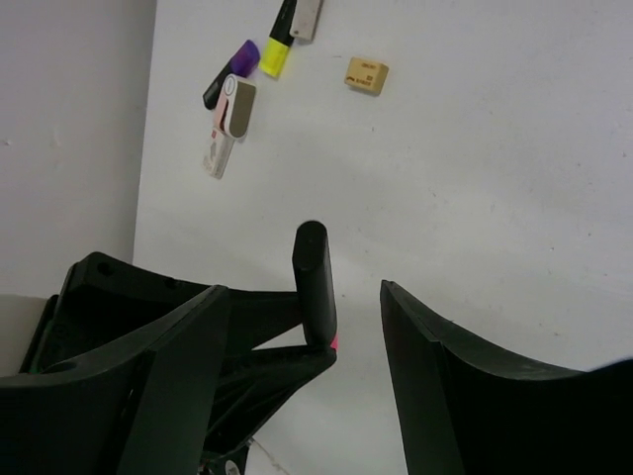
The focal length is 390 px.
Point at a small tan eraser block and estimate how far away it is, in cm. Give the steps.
Pixel: (366, 75)
Opposite edges: (361, 90), (371, 60)
Size in pixels = √((371 − 361)² + (90 − 60)²) = 32 px
Physical size ≈ 2.4 cm
Depth = focal length × physical size / size in pixels = 390 × 2.4 / 32 = 29.2 cm
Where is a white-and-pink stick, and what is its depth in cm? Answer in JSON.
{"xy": [228, 125], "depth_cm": 42.5}
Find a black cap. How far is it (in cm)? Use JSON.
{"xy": [316, 266], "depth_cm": 14.5}
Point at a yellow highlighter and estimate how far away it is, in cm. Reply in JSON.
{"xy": [278, 49], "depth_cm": 38.4}
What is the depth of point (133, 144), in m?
0.67
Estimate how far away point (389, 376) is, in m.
0.32
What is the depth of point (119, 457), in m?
0.07
